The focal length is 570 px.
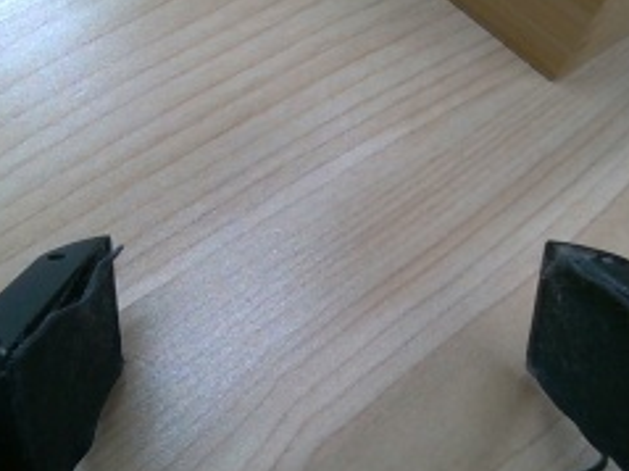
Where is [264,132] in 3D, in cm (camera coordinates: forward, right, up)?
(13.1, -1.2, 2.3)

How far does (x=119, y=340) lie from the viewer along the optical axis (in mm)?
99

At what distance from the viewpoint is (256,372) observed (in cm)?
10.3

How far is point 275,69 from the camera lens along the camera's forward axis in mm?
141

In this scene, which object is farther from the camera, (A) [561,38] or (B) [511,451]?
(A) [561,38]

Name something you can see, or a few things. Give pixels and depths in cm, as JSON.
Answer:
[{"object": "pale wooden table", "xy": [238, 148], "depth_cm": 12.8}, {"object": "wooden box", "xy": [553, 1], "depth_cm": 13.8}]

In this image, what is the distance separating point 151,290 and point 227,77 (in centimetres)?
5.8

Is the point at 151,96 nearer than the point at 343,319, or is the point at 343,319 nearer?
the point at 343,319

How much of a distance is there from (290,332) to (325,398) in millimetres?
14

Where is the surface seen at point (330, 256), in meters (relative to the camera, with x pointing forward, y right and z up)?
(0.117, 0.003, -0.004)

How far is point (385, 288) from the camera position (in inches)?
4.52

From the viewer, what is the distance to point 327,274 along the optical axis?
0.115 metres

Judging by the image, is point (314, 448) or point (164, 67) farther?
point (164, 67)

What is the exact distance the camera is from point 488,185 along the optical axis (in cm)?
13.0

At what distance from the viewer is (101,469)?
0.092 m

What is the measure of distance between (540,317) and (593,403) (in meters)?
0.016

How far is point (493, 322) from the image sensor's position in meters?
0.114

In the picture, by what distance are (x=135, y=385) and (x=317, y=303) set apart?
0.122 feet
